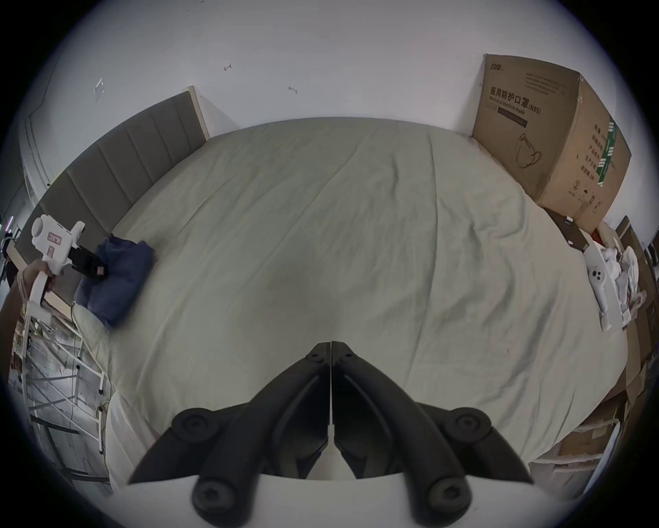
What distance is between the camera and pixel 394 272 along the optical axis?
246 mm

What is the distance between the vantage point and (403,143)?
0.516 meters

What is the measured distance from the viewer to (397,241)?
0.903 ft

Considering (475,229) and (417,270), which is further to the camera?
(475,229)

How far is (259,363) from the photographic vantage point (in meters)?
0.190

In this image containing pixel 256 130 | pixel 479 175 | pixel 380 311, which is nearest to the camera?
pixel 380 311

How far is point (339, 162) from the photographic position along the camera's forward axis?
43.6 cm

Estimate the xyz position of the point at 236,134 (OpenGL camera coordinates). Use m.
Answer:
(-0.468, 0.654, -0.769)

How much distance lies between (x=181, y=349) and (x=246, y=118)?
3.728 ft

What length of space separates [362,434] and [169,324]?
0.294 metres

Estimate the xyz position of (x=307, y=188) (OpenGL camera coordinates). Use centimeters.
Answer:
(-4.5, 15.2, -37.2)

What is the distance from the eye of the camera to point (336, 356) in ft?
0.291

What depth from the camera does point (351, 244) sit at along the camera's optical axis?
27.7cm

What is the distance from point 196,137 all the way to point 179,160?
19.8 centimetres

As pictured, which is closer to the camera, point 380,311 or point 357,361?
point 357,361

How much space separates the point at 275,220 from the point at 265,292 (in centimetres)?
13.7

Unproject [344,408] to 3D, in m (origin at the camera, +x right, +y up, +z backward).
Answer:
(0.007, -0.069, -0.077)

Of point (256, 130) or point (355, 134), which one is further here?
point (256, 130)

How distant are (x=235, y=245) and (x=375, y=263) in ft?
0.715

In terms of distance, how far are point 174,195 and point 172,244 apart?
0.264m

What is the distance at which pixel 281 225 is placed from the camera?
0.311 metres

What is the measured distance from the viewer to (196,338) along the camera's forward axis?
0.206 metres

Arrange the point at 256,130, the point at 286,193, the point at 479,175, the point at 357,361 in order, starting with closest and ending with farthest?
the point at 357,361 < the point at 286,193 < the point at 479,175 < the point at 256,130
